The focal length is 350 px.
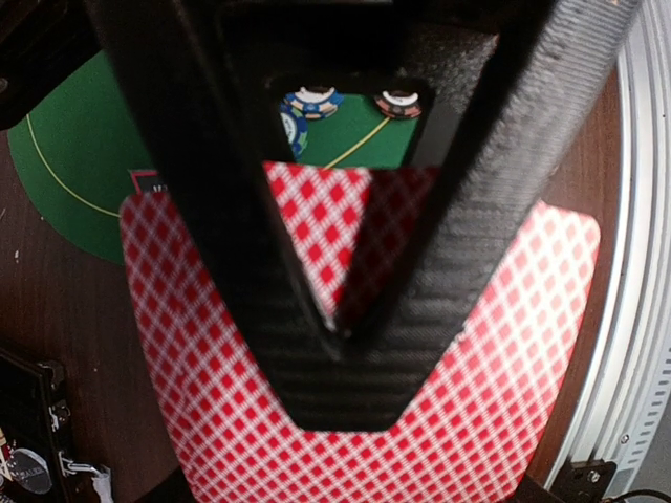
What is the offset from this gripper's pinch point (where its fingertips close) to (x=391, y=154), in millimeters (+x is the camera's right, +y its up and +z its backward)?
(30, 123, -130)

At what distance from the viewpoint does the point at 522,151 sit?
32 mm

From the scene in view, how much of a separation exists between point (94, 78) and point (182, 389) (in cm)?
30.9

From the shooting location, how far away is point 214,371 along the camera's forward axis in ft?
0.168

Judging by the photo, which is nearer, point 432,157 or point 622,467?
point 432,157

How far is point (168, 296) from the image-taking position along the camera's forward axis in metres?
0.048

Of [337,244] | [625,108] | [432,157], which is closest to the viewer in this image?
[337,244]

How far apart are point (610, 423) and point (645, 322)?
98 millimetres

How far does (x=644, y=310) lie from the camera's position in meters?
0.228

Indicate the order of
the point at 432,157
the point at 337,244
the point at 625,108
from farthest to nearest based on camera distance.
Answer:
the point at 625,108 → the point at 432,157 → the point at 337,244

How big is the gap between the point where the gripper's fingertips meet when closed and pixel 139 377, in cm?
22.8

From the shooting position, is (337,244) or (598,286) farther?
(598,286)

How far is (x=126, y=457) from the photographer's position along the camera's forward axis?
25.0 cm

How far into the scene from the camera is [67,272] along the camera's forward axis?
23.8 centimetres

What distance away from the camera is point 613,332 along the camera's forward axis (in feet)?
0.756

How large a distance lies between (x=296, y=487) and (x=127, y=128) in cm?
27.5

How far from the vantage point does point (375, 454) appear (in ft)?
0.170

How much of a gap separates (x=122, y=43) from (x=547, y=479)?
37.2cm

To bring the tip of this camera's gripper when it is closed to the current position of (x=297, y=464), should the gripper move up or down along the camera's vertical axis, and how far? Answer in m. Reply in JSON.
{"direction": "up", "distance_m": 0.019}

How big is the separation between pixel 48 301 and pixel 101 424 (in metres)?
0.123

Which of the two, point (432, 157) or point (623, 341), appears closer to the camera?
point (432, 157)

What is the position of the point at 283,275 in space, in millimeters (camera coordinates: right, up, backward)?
(-7, -1, -38)

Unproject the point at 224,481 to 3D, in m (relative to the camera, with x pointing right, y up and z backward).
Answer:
(-0.023, -0.042, -0.056)

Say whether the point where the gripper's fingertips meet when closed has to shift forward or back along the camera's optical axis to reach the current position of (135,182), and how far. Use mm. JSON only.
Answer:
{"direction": "forward", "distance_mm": 124}

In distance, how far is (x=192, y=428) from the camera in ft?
0.180

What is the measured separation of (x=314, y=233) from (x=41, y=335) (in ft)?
1.159

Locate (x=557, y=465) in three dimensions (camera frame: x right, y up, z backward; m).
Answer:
(0.191, -0.184, -0.241)
